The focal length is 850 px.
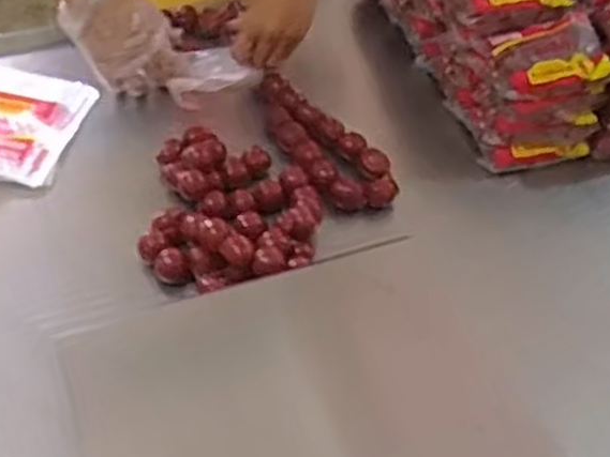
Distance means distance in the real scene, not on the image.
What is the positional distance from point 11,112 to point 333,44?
51.5 cm

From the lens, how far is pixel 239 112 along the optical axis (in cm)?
101.6

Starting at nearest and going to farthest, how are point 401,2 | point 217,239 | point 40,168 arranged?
point 217,239 → point 40,168 → point 401,2

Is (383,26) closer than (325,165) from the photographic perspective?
No

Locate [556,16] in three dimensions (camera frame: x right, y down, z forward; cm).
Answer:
(29.3, -24.7, 99.6)

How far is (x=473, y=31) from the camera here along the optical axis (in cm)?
111.4

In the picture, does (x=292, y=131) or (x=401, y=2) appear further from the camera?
(x=401, y=2)

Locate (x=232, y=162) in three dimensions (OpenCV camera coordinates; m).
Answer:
(-0.087, -0.079, 1.007)

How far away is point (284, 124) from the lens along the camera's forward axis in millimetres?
1009

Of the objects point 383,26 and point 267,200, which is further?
point 383,26

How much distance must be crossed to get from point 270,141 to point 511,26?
1.087ft

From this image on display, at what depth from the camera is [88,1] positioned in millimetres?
995

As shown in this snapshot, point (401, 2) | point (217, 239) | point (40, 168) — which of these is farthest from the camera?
point (401, 2)

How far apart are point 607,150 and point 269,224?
0.461 meters

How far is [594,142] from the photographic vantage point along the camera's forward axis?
1.070 meters

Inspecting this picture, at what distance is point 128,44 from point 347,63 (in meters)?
0.406

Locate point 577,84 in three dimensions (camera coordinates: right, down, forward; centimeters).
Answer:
(31.5, -16.7, 98.9)

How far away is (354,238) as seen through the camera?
997 millimetres

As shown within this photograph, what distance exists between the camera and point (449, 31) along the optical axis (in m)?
1.149

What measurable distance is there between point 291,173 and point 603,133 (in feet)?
1.291

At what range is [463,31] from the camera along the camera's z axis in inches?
44.33

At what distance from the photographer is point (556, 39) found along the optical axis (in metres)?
1.011

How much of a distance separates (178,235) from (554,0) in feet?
1.681
